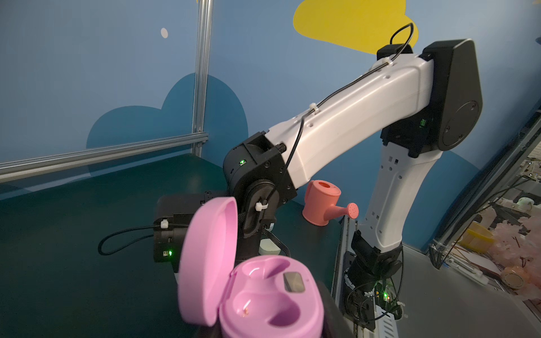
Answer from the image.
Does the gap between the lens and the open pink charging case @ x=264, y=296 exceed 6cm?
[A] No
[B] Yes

[B] Yes

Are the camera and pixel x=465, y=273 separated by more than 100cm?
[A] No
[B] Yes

[A] No

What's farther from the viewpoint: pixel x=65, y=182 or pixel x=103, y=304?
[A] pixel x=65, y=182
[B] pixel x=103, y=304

[A] pixel x=65, y=182

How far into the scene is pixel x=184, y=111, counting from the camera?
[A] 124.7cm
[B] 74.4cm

[B] 74.4cm

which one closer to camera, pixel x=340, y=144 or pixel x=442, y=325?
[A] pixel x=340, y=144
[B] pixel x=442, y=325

[A] pixel x=340, y=144

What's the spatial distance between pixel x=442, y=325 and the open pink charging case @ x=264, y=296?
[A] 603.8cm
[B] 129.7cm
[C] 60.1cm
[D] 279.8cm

[C] 60.1cm

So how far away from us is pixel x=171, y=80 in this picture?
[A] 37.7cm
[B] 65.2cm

[B] 65.2cm

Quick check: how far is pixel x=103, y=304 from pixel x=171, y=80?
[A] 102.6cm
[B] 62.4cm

[B] 62.4cm

